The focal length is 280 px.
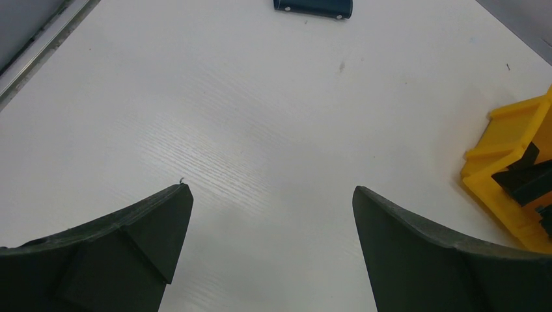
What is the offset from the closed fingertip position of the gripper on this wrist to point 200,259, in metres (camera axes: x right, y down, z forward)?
(-0.076, 0.085, 0.136)

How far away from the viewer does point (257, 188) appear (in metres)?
0.314

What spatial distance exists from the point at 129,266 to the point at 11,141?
0.844 feet

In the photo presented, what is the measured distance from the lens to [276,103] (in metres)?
0.337

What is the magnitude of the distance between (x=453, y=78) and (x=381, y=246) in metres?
0.432

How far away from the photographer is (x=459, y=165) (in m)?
0.411

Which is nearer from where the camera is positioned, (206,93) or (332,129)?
(206,93)

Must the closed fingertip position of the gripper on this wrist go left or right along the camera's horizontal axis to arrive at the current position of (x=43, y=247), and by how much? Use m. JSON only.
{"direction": "left", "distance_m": 0.050}

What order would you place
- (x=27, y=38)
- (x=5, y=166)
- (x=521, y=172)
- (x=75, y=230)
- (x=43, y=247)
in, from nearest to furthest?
(x=43, y=247), (x=75, y=230), (x=5, y=166), (x=27, y=38), (x=521, y=172)

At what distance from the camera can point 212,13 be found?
1.083 feet

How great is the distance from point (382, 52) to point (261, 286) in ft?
1.136

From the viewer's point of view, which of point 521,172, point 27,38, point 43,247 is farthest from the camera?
point 521,172

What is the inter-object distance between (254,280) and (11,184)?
0.241 m

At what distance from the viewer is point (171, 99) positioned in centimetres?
30.1

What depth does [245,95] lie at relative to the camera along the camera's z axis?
327 millimetres

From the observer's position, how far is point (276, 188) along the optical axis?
32.2cm

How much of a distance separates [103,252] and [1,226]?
0.831 ft

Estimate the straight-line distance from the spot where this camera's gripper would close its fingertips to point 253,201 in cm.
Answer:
16.6

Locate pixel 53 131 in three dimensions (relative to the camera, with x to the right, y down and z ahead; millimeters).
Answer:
(-214, -26, 263)

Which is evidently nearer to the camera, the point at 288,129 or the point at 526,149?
the point at 288,129

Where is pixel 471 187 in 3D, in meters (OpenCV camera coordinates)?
(0.263, 0.039, 0.383)

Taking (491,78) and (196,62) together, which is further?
(491,78)

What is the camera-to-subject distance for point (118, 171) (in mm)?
275

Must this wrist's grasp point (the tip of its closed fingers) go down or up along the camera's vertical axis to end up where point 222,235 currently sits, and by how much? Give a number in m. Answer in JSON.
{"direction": "down", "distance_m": 0.063}

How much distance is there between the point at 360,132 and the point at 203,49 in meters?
0.218

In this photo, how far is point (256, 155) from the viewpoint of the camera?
0.320m

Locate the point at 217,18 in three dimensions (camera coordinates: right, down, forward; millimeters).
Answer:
(-73, -166, 331)
